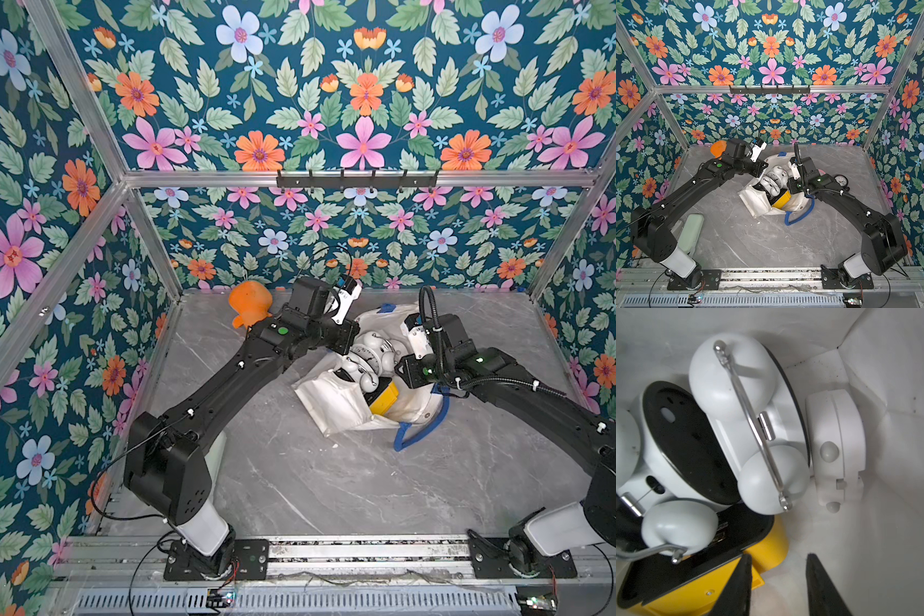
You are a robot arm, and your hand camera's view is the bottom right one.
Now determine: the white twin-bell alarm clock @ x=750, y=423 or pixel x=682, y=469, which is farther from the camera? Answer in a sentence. The farther one is pixel x=682, y=469.
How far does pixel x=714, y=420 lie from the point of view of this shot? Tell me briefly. Roughly 118mm from the viewpoint.
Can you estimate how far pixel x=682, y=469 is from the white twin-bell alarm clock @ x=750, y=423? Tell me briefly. Close to 60mm.
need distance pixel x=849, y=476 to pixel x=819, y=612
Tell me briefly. Best guess: 117mm.
